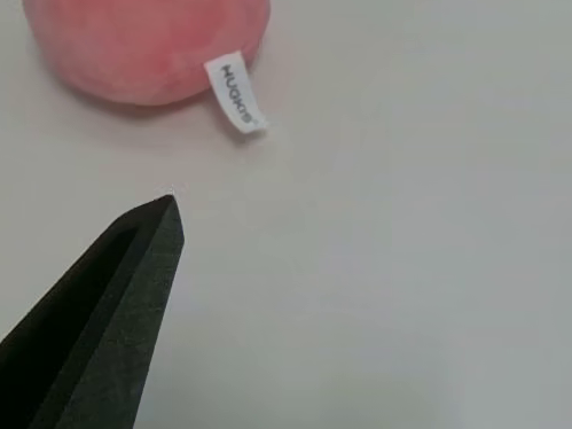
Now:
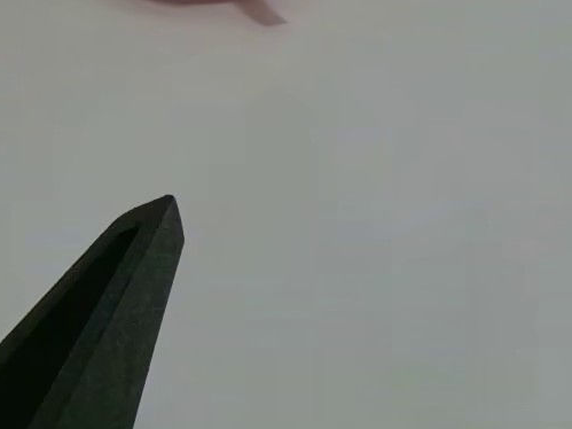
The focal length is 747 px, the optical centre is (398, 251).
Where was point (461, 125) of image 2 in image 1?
[450, 299]
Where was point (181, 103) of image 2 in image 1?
hidden
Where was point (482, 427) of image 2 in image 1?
out of view
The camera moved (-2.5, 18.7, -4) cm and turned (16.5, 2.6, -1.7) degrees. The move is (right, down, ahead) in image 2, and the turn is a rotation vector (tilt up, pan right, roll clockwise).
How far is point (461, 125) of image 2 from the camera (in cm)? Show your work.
Same point in image 1: (450, 299)
Lens distortion: small
With the camera's turn undone = (450, 299) rotated by (-16.5, -2.6, 1.7) degrees = (413, 526)
Parallax in y = 526 − 125 = 401 px
Pixels from centre = 526 − 251 = 275 px
Depth = (focal length × move down − pixels from centre × move ahead) ÷ parallax = (747 × 18.7 − 275 × (-4)) ÷ 401 = (13968.9 − (-1100)) ÷ 401 = 15068.9 ÷ 401 = 37.6 cm
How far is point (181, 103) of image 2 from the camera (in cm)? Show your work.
Same point in image 1: hidden, so can't triangulate
Depth by eye ≈ 35.3 cm
